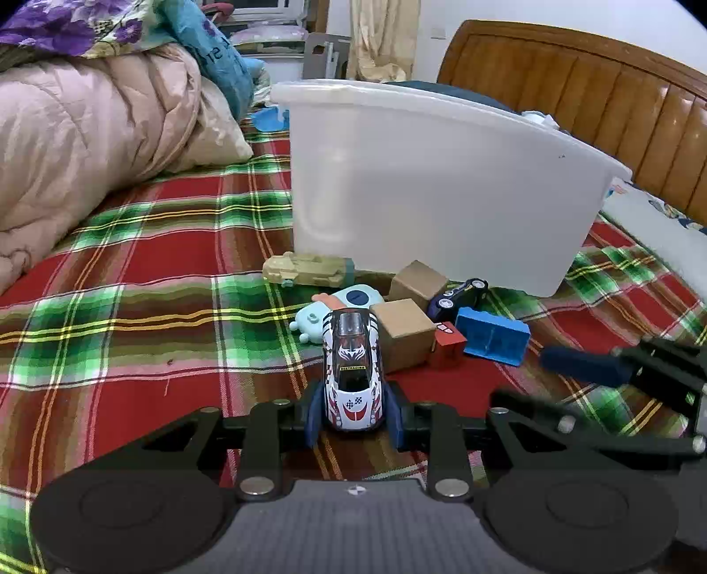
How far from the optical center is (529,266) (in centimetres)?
24.2

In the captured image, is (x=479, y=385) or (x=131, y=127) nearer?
(x=479, y=385)

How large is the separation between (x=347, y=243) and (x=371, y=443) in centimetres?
14.5

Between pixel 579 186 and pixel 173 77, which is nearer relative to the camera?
pixel 579 186

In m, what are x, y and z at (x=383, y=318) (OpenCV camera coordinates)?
(0.016, 0.002, 0.180)

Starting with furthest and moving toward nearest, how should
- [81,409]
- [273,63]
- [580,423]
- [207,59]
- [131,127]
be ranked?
[273,63] → [207,59] → [131,127] → [81,409] → [580,423]

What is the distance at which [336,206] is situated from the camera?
0.711ft

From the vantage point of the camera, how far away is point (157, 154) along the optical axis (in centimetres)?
34.4

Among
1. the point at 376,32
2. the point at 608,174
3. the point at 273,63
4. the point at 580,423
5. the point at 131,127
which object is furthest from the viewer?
the point at 273,63

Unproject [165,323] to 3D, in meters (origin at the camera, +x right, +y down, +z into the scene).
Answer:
(-0.122, 0.006, 0.189)

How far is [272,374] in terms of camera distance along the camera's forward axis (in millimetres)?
176

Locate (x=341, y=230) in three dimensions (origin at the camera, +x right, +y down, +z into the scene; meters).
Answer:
(-0.009, -0.059, 0.230)

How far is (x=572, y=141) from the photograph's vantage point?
15.8 cm

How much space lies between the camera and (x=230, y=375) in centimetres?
17.0

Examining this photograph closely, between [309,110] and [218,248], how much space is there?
0.469ft

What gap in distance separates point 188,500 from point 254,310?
0.17 metres

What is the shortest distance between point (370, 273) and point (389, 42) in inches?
82.05

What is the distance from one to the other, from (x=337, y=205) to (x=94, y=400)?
0.652ft

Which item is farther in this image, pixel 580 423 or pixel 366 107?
pixel 366 107

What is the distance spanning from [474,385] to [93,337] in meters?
0.25

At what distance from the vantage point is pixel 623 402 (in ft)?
0.57

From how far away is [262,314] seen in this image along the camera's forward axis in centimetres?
21.0

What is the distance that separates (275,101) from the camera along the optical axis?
165mm
